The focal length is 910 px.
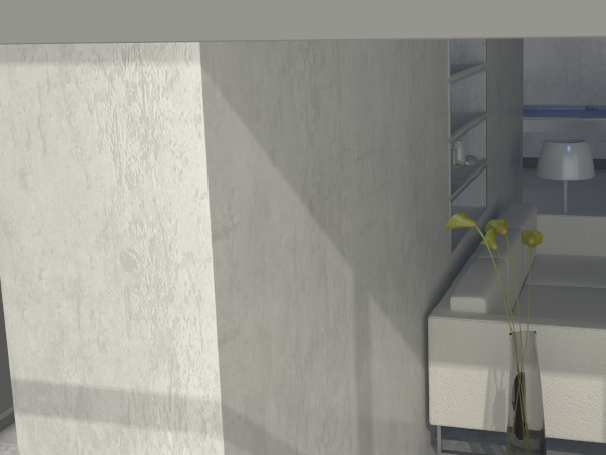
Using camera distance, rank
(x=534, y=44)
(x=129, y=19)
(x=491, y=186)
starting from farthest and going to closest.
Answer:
(x=534, y=44) → (x=491, y=186) → (x=129, y=19)

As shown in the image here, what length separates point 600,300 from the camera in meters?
4.13

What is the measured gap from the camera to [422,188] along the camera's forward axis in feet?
11.0

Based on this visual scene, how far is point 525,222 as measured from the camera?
4.53 m

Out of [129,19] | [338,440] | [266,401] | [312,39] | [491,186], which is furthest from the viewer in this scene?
[491,186]

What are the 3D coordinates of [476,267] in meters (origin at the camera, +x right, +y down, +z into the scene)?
(0.73, 0.17, 3.79)

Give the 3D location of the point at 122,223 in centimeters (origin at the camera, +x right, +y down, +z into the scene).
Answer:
(-35, -1, 182)

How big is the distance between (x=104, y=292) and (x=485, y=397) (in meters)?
1.95

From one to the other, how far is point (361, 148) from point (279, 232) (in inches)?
25.1

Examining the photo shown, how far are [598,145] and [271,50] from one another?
26.3ft

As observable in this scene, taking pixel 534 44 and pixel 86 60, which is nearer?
pixel 86 60

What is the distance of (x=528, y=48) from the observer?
9359 millimetres

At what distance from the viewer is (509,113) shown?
17.9ft

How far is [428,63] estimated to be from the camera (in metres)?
3.38

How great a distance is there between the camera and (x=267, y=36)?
1.65ft

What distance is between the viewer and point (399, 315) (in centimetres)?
312

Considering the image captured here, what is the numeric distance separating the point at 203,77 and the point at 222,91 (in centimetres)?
8

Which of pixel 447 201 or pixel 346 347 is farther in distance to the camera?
pixel 447 201

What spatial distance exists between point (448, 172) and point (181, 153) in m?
2.22

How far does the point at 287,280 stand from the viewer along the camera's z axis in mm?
2133

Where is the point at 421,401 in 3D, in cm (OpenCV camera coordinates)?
(45, 66, 349)

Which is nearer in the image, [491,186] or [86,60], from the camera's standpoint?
[86,60]

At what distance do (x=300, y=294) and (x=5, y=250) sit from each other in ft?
2.21
